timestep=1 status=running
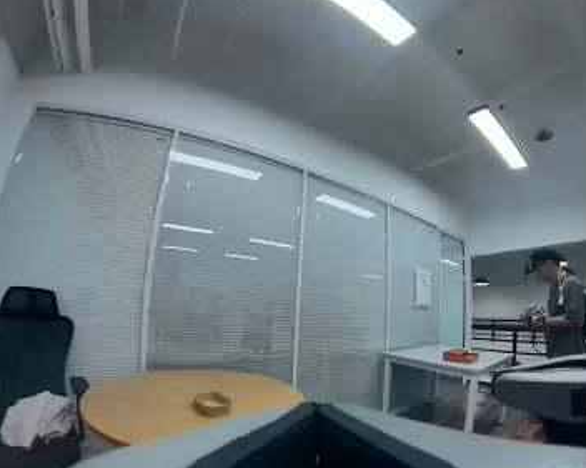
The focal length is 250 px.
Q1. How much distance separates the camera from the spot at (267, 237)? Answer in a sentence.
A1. Relative to the camera, the spot at (267, 237) sits at a depth of 2.00 metres.

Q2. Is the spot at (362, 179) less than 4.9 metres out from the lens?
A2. Yep

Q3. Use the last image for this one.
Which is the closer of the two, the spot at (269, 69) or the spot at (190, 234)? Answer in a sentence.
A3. When the spot at (269, 69) and the spot at (190, 234) are compared by distance to the camera, the closer is the spot at (190, 234).

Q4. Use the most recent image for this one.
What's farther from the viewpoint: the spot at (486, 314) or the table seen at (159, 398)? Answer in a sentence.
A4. Seen from the camera, of the spot at (486, 314) and the table seen at (159, 398) the further one is the spot at (486, 314).

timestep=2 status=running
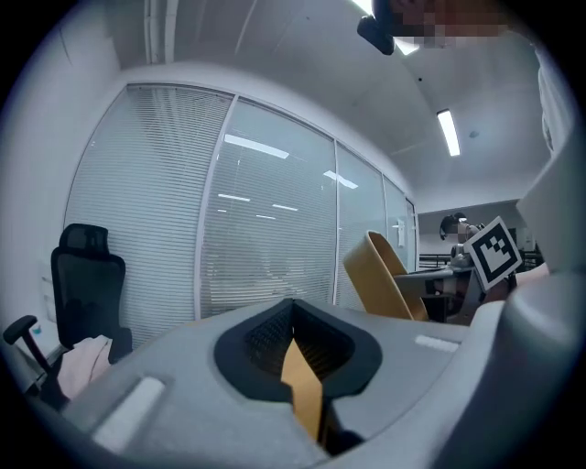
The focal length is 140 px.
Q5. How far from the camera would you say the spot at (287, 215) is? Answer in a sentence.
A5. In camera coordinates, the spot at (287, 215) has a depth of 1.04 metres.

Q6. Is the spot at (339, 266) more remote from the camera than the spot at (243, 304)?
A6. Yep

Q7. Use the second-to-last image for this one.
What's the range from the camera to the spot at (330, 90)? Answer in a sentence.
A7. The camera sees the spot at (330, 90) at a depth of 2.77 metres.

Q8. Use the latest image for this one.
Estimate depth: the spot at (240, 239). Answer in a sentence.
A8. In camera coordinates, the spot at (240, 239) has a depth of 0.86 metres.

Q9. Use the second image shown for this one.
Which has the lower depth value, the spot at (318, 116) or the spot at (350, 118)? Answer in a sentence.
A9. Looking at the spot at (318, 116) and the spot at (350, 118), the camera sits closer to the spot at (318, 116).

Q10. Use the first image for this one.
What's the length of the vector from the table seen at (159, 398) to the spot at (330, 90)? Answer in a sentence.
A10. The table seen at (159, 398) and the spot at (330, 90) are 3.17 metres apart.

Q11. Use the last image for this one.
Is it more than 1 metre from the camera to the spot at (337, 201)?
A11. Yep

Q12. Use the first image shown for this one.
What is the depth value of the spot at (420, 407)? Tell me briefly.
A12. The spot at (420, 407) is at a depth of 2.32 metres.

